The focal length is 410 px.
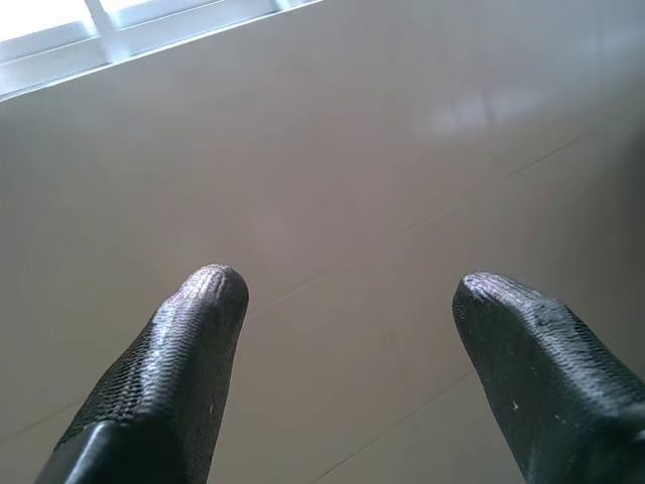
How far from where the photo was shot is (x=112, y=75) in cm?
28.6

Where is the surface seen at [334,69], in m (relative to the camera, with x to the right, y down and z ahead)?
(0.007, -0.141, 0.336)

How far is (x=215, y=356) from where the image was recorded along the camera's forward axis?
0.245 feet

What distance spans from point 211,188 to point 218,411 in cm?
27.1

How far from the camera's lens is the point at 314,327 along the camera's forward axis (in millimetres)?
395

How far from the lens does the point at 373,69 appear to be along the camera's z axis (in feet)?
1.142

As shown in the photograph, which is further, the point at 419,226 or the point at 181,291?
the point at 419,226

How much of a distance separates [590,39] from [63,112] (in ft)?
1.610

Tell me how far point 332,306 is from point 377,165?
0.139 m

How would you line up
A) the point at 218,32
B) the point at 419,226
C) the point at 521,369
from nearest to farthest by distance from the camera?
1. the point at 521,369
2. the point at 218,32
3. the point at 419,226

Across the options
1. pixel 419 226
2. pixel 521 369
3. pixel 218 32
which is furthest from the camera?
pixel 419 226

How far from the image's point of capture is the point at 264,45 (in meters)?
0.314

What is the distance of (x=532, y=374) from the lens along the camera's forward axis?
0.069m

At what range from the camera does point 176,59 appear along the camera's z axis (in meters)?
0.297

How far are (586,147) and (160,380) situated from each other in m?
0.521

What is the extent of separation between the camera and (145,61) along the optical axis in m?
0.291

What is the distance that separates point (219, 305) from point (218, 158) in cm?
26.2

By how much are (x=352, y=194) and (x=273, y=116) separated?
97mm

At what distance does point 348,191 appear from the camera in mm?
370

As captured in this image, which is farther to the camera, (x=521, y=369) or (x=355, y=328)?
(x=355, y=328)

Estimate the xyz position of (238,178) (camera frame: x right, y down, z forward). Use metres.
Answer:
(-0.071, -0.050, 0.334)

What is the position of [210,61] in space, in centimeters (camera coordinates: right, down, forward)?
(-8.6, -13.4, 30.5)
